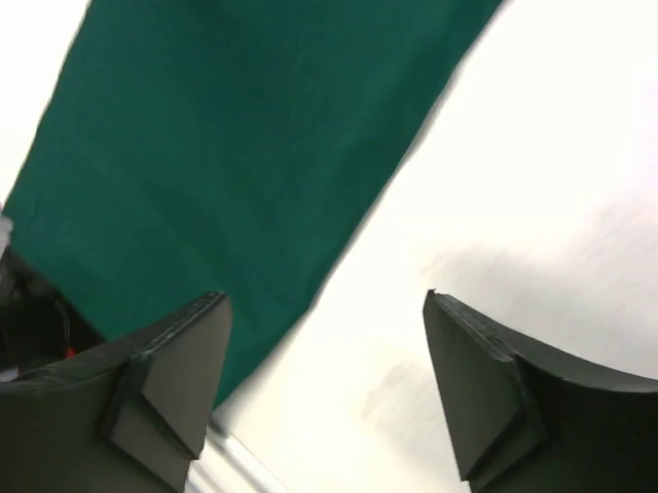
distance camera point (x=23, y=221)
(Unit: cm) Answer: around 40.1 centimeters
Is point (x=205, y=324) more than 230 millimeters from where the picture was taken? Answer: no
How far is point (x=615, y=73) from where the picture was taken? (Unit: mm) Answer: around 213 millimeters
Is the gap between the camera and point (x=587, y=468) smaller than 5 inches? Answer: yes
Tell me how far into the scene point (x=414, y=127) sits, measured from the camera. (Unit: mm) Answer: around 254 millimeters
